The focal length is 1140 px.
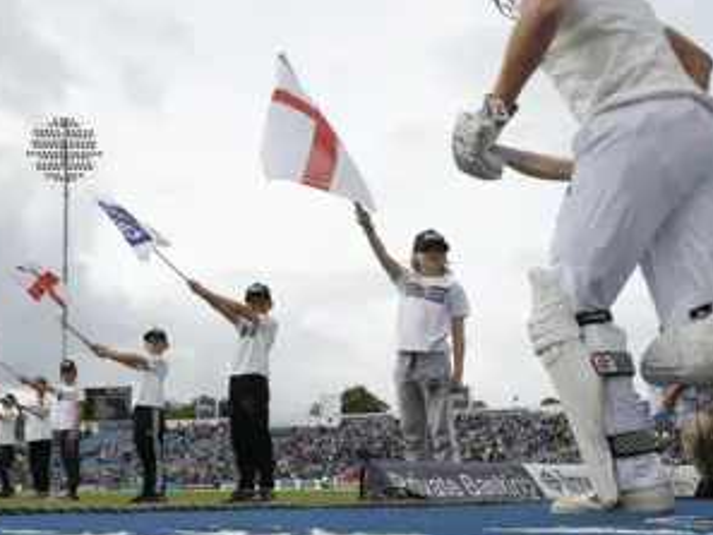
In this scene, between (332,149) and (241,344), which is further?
(241,344)

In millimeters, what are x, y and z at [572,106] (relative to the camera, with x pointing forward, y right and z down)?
(4695, 873, -653)

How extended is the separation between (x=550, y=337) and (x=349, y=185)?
2353mm

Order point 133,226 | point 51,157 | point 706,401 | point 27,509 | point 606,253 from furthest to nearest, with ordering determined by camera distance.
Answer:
1. point 51,157
2. point 133,226
3. point 706,401
4. point 27,509
5. point 606,253

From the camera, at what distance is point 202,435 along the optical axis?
175ft

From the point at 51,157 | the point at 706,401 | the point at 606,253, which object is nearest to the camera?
the point at 606,253

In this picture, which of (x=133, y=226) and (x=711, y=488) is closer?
(x=711, y=488)

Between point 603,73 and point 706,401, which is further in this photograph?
point 706,401

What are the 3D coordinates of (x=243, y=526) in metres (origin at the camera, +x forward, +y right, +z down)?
(4.13, -0.41, 0.95)

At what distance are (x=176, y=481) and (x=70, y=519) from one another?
4083cm

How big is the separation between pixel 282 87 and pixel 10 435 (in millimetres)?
14522

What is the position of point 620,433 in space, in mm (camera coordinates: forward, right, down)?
(4429, 1005, 634)

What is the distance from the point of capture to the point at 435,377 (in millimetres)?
8801

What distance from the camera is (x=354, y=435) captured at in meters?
50.2

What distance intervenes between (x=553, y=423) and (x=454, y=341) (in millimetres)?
38208

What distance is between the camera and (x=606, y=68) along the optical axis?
450 cm

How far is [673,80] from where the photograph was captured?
4402 mm

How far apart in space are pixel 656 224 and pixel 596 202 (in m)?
0.26

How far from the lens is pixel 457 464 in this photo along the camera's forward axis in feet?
26.6

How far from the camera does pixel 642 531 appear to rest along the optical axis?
3.36 metres

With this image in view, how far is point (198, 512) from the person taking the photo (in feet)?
18.8

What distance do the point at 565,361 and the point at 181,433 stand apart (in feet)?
171

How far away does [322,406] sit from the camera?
217 ft
